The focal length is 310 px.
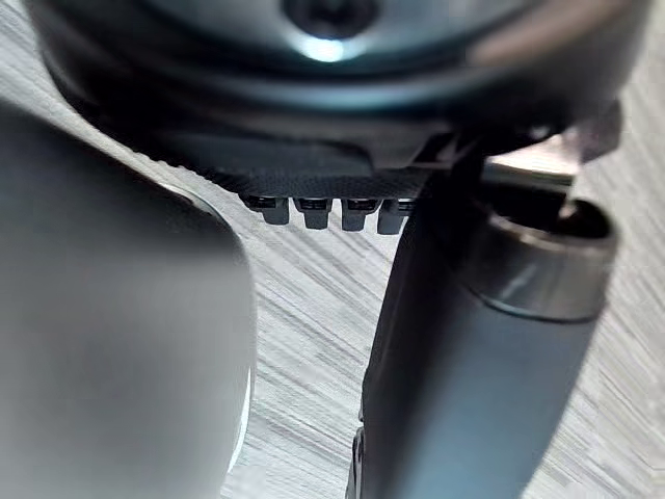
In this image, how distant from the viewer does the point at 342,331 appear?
0.654m

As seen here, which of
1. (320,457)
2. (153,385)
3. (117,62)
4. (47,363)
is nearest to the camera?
(117,62)

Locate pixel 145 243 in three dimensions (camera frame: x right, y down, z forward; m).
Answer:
(-0.071, -0.008, 0.110)

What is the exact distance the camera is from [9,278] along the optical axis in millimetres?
73

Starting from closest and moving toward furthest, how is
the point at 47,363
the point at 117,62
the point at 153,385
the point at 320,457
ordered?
the point at 117,62 → the point at 47,363 → the point at 153,385 → the point at 320,457

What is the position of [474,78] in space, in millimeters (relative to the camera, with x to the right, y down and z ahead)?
(18, -26, 43)

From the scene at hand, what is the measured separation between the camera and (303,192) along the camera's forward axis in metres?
0.072

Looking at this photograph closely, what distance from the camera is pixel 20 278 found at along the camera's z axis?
75 millimetres

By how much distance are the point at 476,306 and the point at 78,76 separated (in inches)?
2.72

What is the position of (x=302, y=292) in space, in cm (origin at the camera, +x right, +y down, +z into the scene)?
(-8.6, 5.1, 61.3)

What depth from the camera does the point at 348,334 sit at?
2.164ft

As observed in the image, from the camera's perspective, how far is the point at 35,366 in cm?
7.3

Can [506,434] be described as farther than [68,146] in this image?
No

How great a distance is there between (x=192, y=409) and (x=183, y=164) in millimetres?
94

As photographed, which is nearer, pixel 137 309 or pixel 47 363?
pixel 47 363

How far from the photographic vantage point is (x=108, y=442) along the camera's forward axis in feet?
0.203

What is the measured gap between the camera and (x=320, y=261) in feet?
2.039

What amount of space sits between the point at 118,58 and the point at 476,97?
51 millimetres

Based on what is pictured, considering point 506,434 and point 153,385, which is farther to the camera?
point 153,385

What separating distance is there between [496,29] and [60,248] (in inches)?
4.41

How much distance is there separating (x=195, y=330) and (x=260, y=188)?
7.8 centimetres

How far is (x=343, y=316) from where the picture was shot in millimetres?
651
